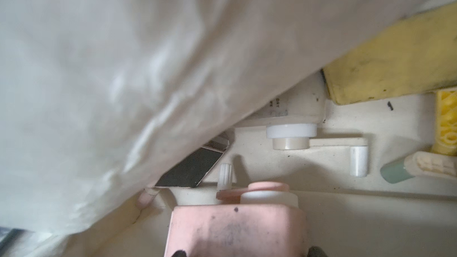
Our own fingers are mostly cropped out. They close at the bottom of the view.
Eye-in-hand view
which direction should the robot hand go, and how much, to face the smudged pink sharpener at <237, 233> straight on
(in cm) -> 0.5cm right, 1.5cm up
